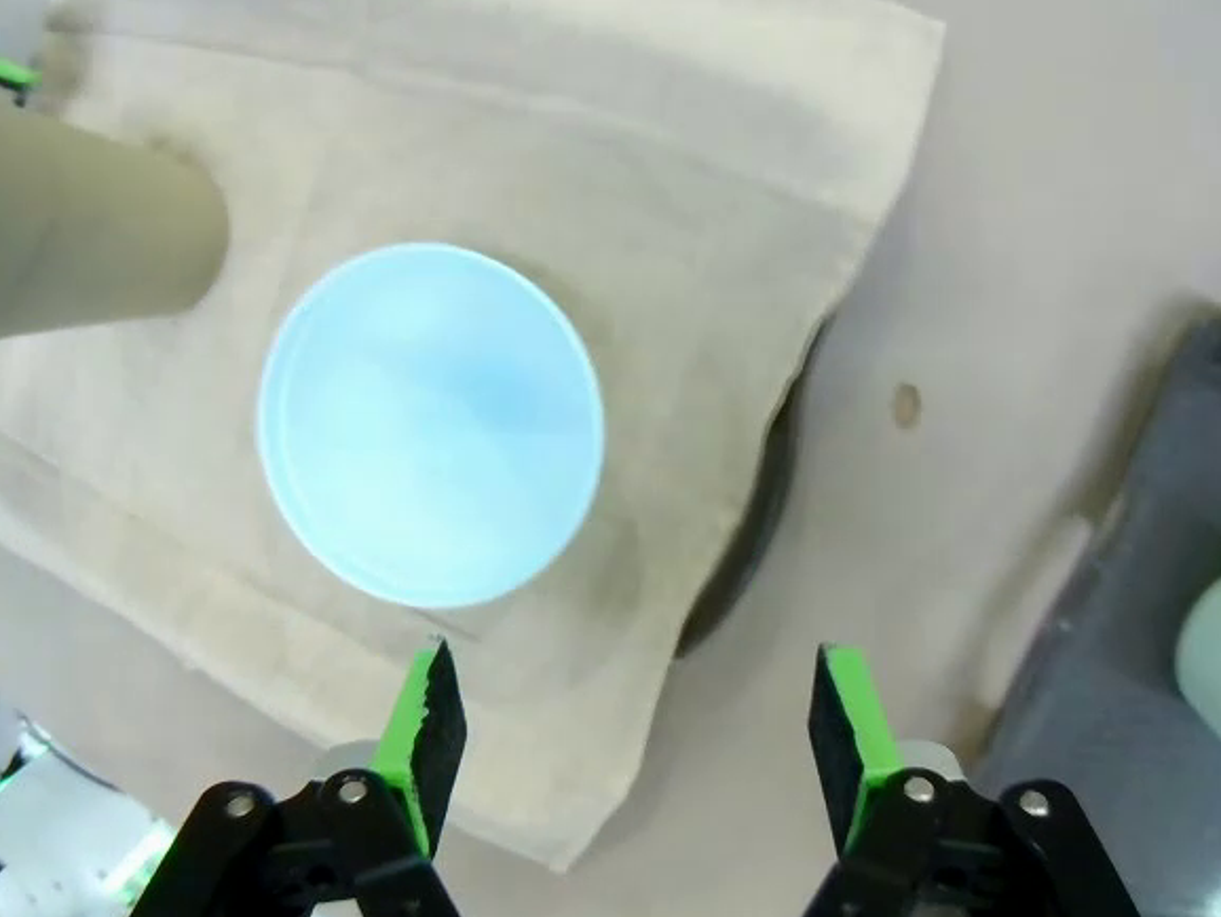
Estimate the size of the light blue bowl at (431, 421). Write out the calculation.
True size ≈ 11.3 cm
Edge pixels: (430, 244), (430, 607)
Apparent size = 607 - 244 = 363 px
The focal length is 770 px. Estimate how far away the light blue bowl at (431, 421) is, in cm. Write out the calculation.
Depth = focal length · true size / apparent size = 770 · 11.3 / 363 = 24.0 cm
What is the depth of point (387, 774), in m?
0.113
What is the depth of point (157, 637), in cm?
32.9
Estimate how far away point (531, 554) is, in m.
0.232
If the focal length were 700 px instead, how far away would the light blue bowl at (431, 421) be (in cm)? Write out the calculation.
Depth = focal length · true size / apparent size = 700 · 11.3 / 363 = 21.8 cm
